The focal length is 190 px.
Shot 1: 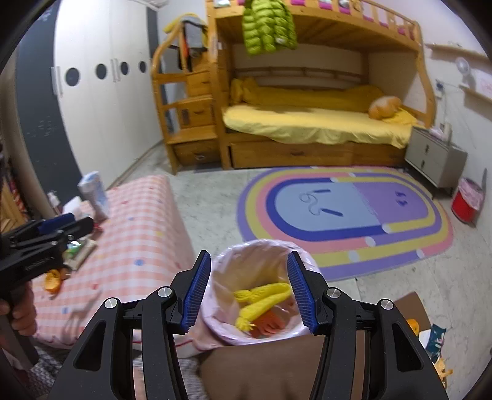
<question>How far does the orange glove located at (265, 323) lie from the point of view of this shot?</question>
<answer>43.8 cm.</answer>
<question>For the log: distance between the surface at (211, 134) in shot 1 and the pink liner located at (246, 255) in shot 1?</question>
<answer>112.4 cm.</answer>
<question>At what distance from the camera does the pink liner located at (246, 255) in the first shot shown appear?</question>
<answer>47.7 cm.</answer>
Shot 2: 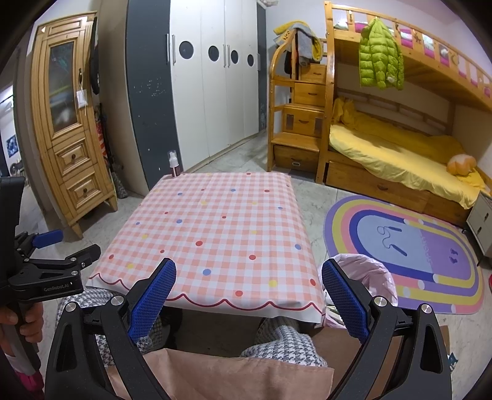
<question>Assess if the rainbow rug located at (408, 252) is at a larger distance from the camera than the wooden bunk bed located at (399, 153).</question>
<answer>No.</answer>
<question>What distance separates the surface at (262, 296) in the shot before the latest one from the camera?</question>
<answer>46.4 cm.</answer>
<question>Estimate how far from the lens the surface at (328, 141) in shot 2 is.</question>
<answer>124.1 cm.</answer>
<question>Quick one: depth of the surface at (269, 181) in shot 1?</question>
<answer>122.9 cm.</answer>
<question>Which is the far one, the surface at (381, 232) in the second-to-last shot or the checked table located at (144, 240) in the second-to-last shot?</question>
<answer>The surface at (381, 232) in the second-to-last shot.</answer>
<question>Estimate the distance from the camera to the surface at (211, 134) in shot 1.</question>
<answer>132.8 cm.</answer>
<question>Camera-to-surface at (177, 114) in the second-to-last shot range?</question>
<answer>145.8 cm.</answer>
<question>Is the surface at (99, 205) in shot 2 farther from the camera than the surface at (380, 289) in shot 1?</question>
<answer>Yes.</answer>
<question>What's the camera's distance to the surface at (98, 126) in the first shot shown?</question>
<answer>111.3 cm.</answer>
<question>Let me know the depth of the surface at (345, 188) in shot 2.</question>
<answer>135.9 cm.</answer>
